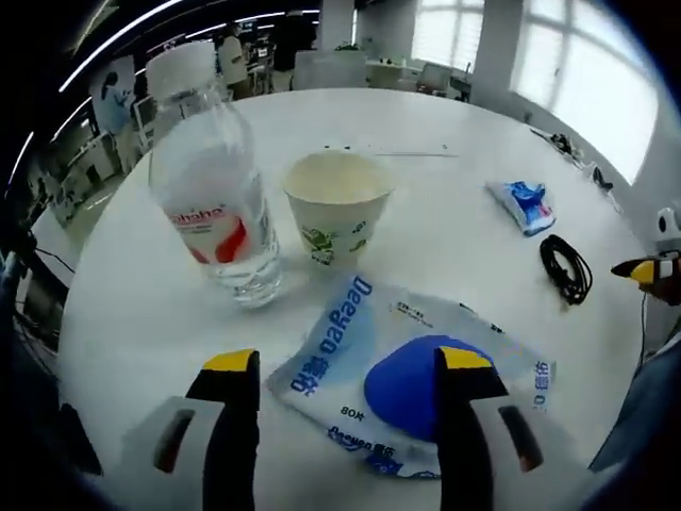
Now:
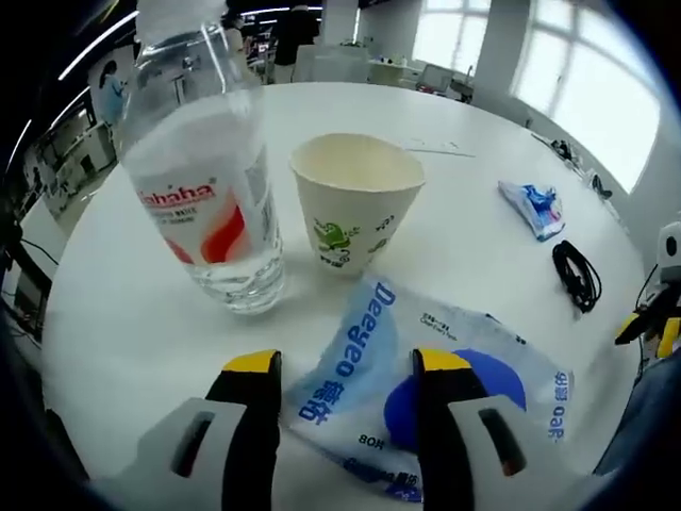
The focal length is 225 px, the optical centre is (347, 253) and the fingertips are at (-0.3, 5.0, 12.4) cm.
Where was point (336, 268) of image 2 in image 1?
[325, 265]
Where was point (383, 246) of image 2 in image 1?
[363, 246]
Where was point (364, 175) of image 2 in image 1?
[342, 189]
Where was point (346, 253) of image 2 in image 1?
[330, 253]
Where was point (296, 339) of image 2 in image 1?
[291, 322]
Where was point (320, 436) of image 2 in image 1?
[308, 406]
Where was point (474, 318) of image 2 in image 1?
[447, 307]
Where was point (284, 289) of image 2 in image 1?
[282, 283]
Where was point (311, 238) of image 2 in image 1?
[303, 241]
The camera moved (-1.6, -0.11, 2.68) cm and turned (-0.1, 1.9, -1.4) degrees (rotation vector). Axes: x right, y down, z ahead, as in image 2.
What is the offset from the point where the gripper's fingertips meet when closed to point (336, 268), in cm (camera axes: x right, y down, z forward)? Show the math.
Match in image 1: (325, 265)
Lens distortion: small
With the camera's turn undone = (325, 265) rotated by (0.1, -1.9, 1.4) degrees = (317, 264)
Parallax in x = 317 − 336 = -19 px
Pixels from centre = 317 − 347 = -30 px
Depth = (focal length × move right − pixels from centre × move ahead) / parallax = (225 × (-1.6) − (-30) × 2.68) / (-19) = (-360 − (-80.4)) / (-19) = -279.6 / (-19) = 14.7 cm
Right of the camera = (x − centre x) × depth / focal length = (336 − 347) × 14.7 / 225 = -0.7 cm
Down from the camera = (y − centre y) × depth / focal length = (268 − 253) × 14.7 / 225 = 1.0 cm
From the fingertips = (right, down, depth) − fingertips = (-0.7, 1.0, 14.7) − (-0.3, 5.0, 12.4) = (-0.4, -4.0, 2.3) cm
Between the fingers? no
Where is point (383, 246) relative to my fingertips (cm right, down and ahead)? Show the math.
Match in image 1: (363, 246)
Lens distortion: small
With the camera's turn undone = (363, 246) rotated by (0.1, -1.9, 1.4) degrees = (356, 246)
Parallax in x = 356 − 383 = -27 px
Pixels from centre = 356 − 347 = 9 px
Depth = (focal length × move right − pixels from centre × move ahead) / parallax = (225 × (-1.6) − 9 × 2.68) / (-27) = (-360 − 24.12) / (-27) = -384.12 / (-27) = 14.2 cm
Right of the camera = (x − centre x) × depth / focal length = (383 − 347) × 14.2 / 225 = 2.3 cm
Down from the camera = (y − centre y) × depth / focal length = (246 − 253) × 14.2 / 225 = -0.4 cm
From the fingertips = (right, down, depth) − fingertips = (2.3, -0.4, 14.2) − (-0.3, 5.0, 12.4) = (2.6, -5.4, 1.8) cm
Between the fingers? no
